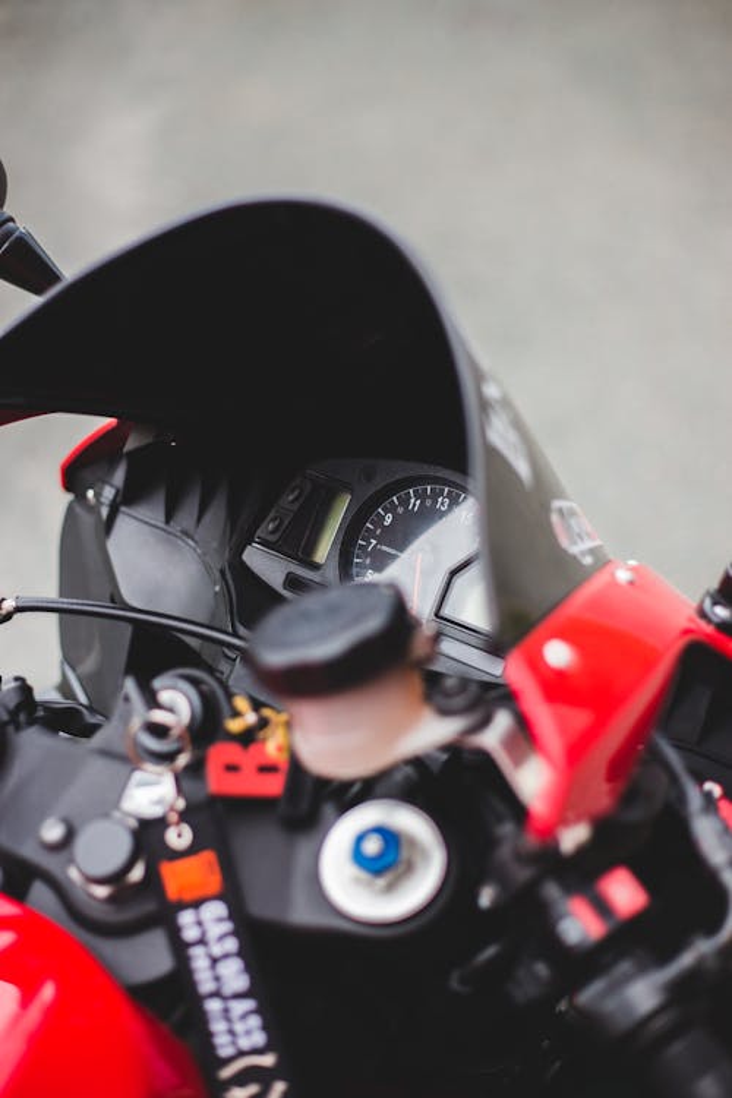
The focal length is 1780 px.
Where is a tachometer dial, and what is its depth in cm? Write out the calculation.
Pixel: (415, 540)
Endpoints: (350, 579), (472, 498)
Size in pixels = √((472 - 350)² + (579 - 498)²) = 146 px
Physical size ≈ 7.6 cm
Distance = focal length × physical size / size in pixels = 1780 × 7.6 / 146 = 92.7 cm
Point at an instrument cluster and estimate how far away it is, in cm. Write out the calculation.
Pixel: (384, 546)
Endpoints: (278, 494), (486, 602)
Size in pixels = √((486 - 278)² + (602 - 494)²) = 234 px
Physical size ≈ 12.4 cm
Distance = focal length × physical size / size in pixels = 1780 × 12.4 / 234 = 94.3 cm
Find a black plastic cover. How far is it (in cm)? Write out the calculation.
Pixel: (331, 639)
Endpoints: (252, 665), (410, 614)
Size in pixels = √((410 - 252)² + (665 - 614)²) = 166 px
Physical size ≈ 5.7 cm
Distance = focal length × physical size / size in pixels = 1780 × 5.7 / 166 = 61.1 cm
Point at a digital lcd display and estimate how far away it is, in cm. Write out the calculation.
Pixel: (327, 526)
Endpoints: (311, 562), (341, 489)
Size in pixels = √((341 - 311)² + (562 - 489)²) = 79 px
Physical size ≈ 4.2 cm
Distance = focal length × physical size / size in pixels = 1780 × 4.2 / 79 = 94.6 cm
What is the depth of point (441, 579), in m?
0.915
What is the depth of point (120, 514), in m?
0.941
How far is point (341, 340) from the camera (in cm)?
86.0
